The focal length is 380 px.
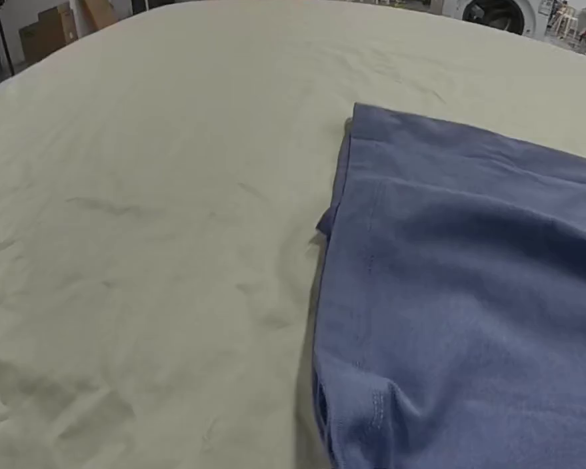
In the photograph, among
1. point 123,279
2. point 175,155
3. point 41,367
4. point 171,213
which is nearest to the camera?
point 41,367

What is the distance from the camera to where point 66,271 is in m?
0.174

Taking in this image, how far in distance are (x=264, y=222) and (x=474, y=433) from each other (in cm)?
13.8

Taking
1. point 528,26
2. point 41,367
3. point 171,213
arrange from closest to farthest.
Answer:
point 41,367, point 171,213, point 528,26

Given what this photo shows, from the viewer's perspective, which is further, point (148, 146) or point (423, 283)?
point (148, 146)

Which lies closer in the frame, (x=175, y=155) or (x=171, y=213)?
(x=171, y=213)

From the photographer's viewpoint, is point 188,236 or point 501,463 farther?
point 188,236

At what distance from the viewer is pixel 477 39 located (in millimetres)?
618

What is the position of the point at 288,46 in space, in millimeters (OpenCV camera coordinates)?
(-14, -250, 470)

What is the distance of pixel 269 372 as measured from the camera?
13.0 cm

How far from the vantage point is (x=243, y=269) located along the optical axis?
0.168 metres

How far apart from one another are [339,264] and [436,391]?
0.074 meters

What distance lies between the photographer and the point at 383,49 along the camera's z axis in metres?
0.468

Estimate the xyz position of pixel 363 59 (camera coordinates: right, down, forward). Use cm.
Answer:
(7.4, -20.9, 41.8)

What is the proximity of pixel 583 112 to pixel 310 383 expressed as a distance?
0.462 meters

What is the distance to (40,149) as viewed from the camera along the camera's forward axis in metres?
0.288

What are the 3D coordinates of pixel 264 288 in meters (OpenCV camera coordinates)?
(-0.012, 0.022, 0.159)

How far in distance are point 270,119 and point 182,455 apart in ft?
0.784

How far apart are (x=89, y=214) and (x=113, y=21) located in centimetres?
586.0

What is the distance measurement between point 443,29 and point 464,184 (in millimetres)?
608

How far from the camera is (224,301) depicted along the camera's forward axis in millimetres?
155

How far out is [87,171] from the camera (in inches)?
9.72

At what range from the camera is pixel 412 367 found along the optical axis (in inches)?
5.58
